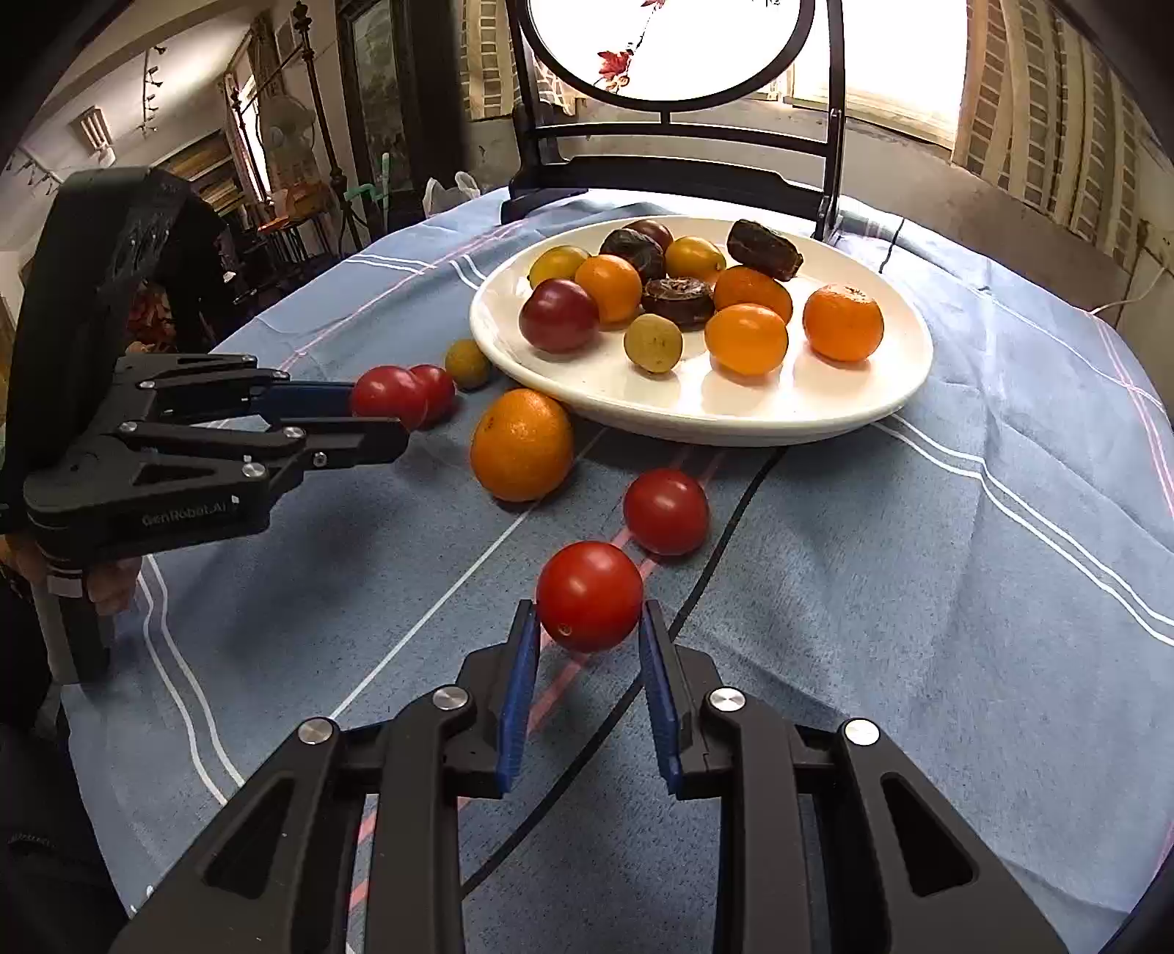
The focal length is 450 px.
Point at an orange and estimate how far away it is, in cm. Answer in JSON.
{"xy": [523, 442], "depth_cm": 15.6}
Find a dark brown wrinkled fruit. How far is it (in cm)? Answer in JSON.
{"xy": [752, 243], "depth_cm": 18.9}
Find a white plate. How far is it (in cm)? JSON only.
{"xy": [813, 398], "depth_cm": 18.9}
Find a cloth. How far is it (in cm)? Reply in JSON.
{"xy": [955, 571], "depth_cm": 13.2}
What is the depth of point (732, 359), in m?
0.190
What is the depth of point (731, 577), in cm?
14.6
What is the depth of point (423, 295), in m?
0.303
